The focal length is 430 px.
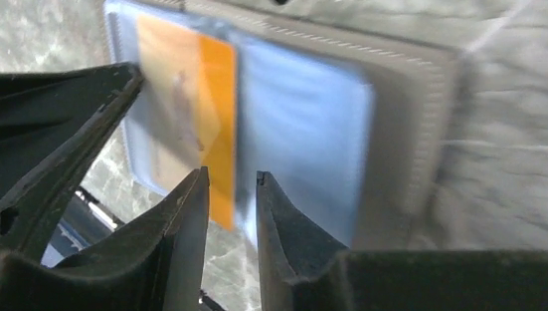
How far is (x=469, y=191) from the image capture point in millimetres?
132

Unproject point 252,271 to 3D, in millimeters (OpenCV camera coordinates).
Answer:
(-12, 59, 226)

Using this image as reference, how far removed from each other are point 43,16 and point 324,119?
181mm

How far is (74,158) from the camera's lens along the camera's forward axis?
0.154 m

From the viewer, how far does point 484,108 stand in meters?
0.117

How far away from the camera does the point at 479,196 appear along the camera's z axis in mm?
131

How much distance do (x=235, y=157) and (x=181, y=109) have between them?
3.1cm

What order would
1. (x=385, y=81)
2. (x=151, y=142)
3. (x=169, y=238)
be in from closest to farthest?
(x=169, y=238) < (x=385, y=81) < (x=151, y=142)

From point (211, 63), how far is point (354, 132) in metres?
0.059

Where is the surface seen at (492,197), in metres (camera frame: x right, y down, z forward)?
(0.062, 0.012, 0.128)

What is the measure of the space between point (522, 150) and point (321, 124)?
0.057 metres

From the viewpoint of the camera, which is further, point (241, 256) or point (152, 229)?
point (241, 256)

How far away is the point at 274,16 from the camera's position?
0.141 meters

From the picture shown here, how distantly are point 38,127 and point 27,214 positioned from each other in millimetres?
35

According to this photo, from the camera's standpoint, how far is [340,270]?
0.033 m

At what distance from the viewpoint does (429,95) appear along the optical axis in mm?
124

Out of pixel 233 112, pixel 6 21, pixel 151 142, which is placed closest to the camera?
pixel 233 112

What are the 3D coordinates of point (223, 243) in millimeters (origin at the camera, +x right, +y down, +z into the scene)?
(-27, 46, 229)

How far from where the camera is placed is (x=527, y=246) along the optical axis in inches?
5.11

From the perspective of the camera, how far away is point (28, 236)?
0.142 metres

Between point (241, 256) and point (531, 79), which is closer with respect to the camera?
point (531, 79)

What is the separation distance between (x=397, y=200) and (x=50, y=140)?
12.6 centimetres
